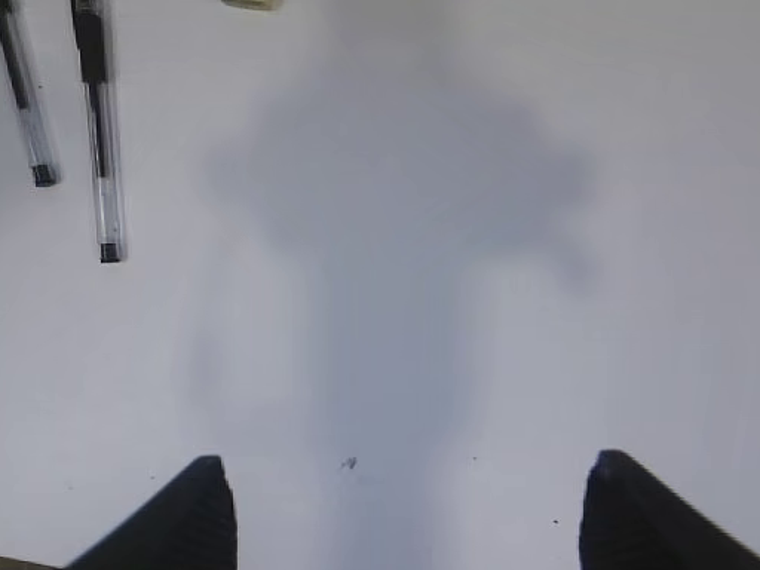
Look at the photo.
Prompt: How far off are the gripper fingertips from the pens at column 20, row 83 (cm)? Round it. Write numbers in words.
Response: thirty-one centimetres

